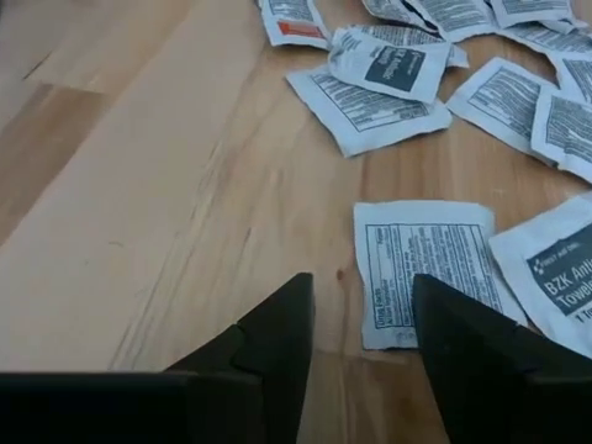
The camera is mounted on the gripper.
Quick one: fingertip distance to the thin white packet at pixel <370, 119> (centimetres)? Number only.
7.5
